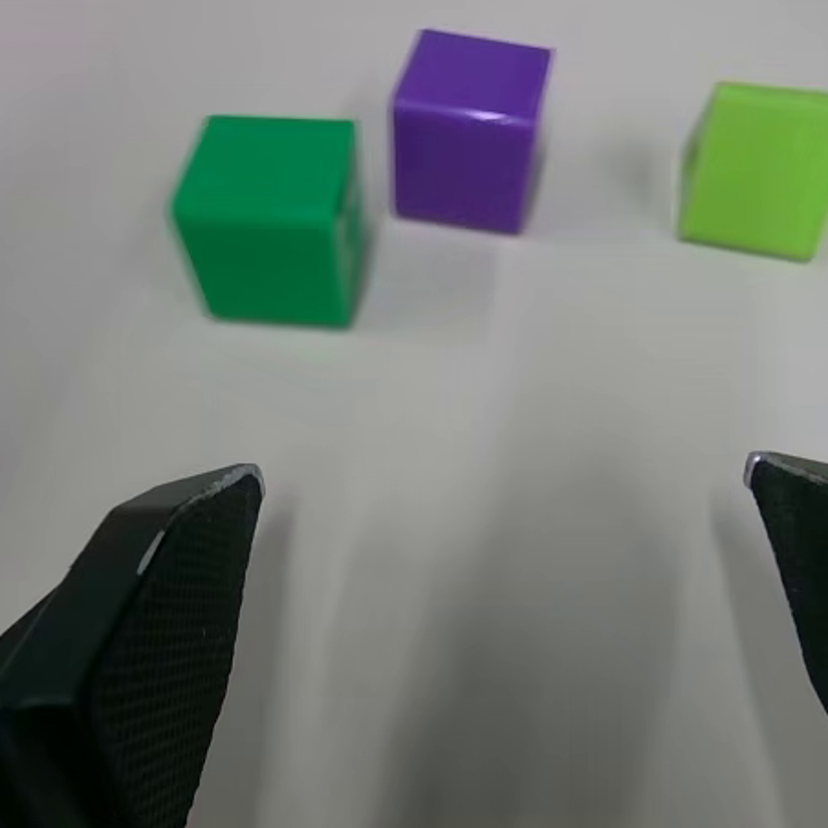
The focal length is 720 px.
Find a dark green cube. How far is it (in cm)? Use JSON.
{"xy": [270, 218], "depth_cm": 12.1}
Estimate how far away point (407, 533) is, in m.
0.12
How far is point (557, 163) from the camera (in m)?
0.17
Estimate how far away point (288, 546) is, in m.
0.12
